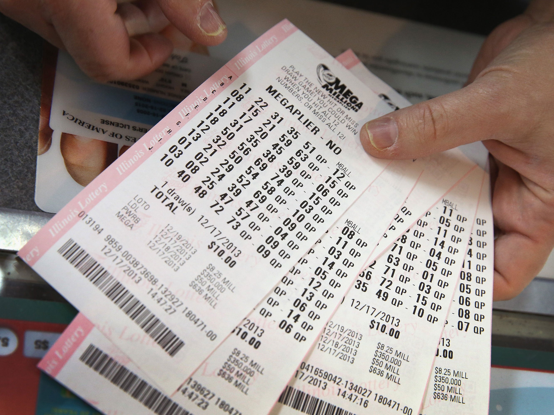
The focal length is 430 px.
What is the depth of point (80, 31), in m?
0.179
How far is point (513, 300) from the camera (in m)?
0.225
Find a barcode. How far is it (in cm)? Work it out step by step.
Pixel: (121, 296)
Endpoints: (63, 244), (179, 349)
Span in pixels = √((179 - 63)² + (349 - 244)²) = 156 px
True span ≈ 6.1 cm
Depth = focal length · true span / span in pixels = 430 · 6.1 / 156 = 16.8 cm
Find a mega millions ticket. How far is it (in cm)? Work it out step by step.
Pixel: (213, 203)
Endpoints: (94, 322), (346, 70)
Span in pixels = √((346 - 94)² + (322 - 70)²) = 356 px
True span ≈ 14.6 cm
Depth = focal length · true span / span in pixels = 430 · 14.6 / 356 = 17.6 cm
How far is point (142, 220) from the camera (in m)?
0.170
